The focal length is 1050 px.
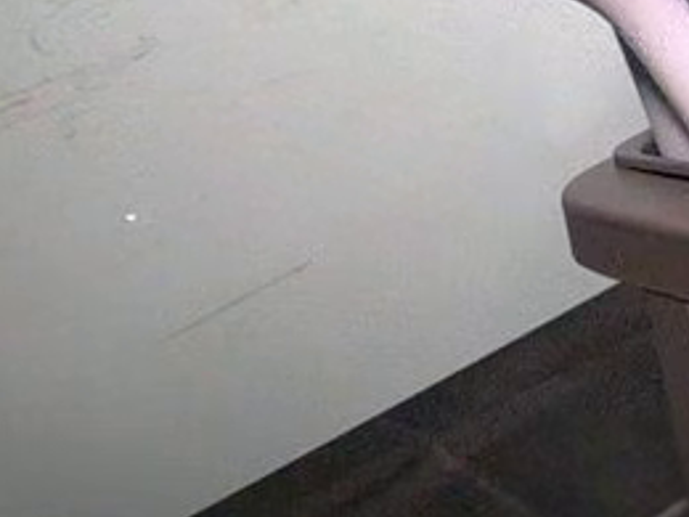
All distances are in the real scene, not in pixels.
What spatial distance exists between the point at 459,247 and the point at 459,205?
32mm

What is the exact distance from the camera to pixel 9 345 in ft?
2.168

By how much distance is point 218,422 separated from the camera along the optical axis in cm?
74.8

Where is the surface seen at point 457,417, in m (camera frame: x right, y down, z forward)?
(0.045, 0.065, 0.433)

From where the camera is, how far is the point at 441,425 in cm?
43.2

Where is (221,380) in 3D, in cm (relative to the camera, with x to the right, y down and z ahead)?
(-8.8, 8.7, 74.2)

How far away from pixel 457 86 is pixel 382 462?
42.4 cm

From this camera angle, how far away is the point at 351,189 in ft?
2.499

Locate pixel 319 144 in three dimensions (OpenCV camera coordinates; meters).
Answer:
(-0.020, -0.078, 0.741)

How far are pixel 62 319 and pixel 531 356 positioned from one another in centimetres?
34.0

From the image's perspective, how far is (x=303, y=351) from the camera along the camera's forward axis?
770 mm

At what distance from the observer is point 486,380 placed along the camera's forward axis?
45.4 centimetres

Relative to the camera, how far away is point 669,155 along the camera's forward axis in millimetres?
181

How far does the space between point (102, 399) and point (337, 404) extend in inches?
7.30

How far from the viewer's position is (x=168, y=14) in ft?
2.199

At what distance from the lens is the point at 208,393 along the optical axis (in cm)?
73.9

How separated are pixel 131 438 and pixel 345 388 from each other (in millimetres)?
170
